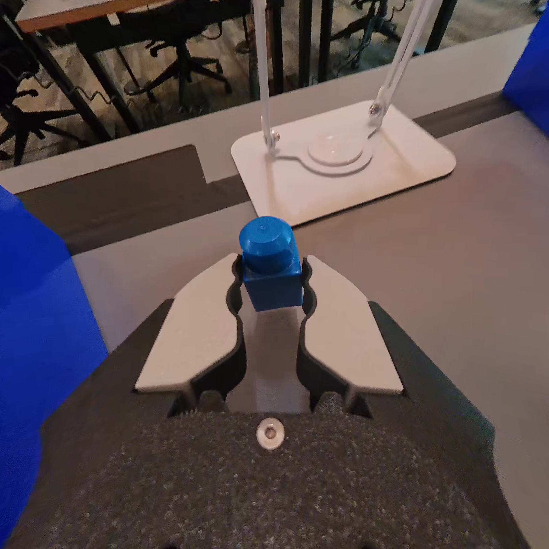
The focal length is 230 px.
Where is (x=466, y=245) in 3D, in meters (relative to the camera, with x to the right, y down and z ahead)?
(0.170, -0.026, 0.204)

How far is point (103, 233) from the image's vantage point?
249 millimetres

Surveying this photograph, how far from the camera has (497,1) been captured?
2.22 meters

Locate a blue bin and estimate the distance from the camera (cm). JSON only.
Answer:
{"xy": [35, 312], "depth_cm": 13.3}

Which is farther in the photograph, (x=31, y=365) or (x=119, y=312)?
(x=119, y=312)

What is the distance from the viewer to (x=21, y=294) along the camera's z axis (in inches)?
5.18

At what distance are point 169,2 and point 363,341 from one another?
5.231 feet

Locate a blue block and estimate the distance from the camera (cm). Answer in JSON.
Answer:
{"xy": [272, 277], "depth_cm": 12.2}

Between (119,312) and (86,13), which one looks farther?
(86,13)

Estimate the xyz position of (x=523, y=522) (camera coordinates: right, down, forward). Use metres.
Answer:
(0.132, 0.131, 0.122)

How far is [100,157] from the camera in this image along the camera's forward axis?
0.32 meters

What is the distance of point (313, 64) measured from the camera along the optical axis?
1.92 m

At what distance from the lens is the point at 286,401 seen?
0.520ft

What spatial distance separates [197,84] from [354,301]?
2533mm

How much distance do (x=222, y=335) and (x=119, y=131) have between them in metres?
2.21

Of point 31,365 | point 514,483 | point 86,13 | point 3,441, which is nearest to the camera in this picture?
point 3,441

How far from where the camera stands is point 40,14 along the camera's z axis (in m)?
0.86

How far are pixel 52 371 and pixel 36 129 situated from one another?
2.34 m

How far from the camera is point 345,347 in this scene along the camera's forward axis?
0.07 metres

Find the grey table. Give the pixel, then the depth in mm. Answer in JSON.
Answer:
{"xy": [431, 252], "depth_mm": 204}
